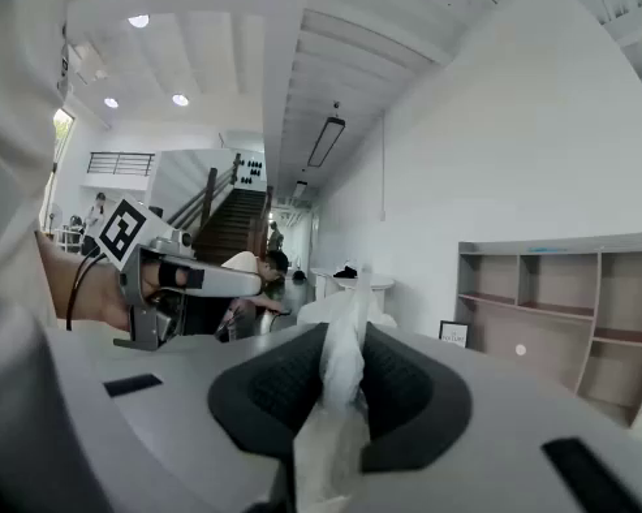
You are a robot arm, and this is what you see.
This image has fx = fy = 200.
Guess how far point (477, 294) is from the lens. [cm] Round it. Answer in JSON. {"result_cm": 79}
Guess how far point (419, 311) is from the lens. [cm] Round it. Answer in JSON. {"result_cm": 129}
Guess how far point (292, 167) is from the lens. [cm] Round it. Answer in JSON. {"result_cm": 366}
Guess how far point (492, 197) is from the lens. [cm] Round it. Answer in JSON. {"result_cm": 74}
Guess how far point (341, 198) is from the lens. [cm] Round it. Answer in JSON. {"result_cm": 315}
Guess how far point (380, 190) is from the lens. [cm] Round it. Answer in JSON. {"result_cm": 189}
